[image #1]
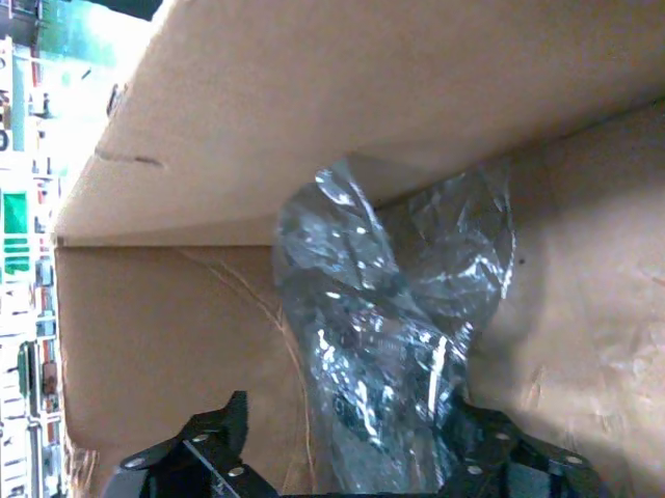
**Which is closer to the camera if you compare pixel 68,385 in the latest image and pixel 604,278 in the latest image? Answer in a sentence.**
The nearer one is pixel 604,278 in the latest image.

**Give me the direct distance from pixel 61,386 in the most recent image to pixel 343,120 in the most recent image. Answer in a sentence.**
The distance is about 18cm.

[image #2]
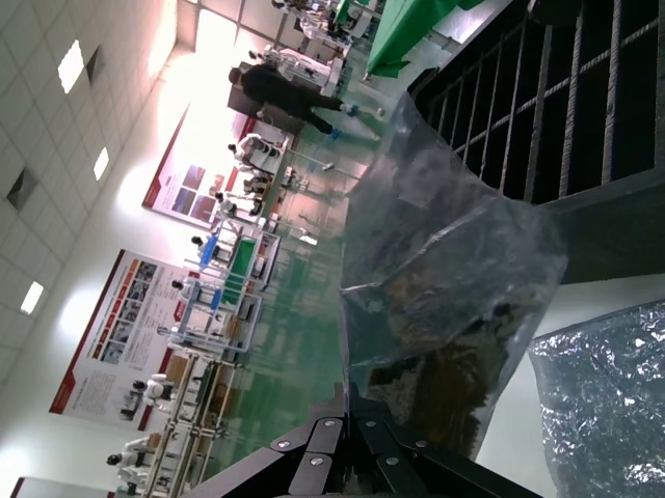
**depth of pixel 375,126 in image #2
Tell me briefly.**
Approximately 414cm.

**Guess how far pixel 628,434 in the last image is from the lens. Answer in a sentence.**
I'd say 33cm.

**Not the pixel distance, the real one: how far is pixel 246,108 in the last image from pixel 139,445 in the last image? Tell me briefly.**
~565cm

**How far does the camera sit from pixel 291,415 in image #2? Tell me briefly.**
About 352cm from the camera.

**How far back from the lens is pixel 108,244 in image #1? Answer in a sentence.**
Pixel 108,244 in image #1 sits about 22cm away.

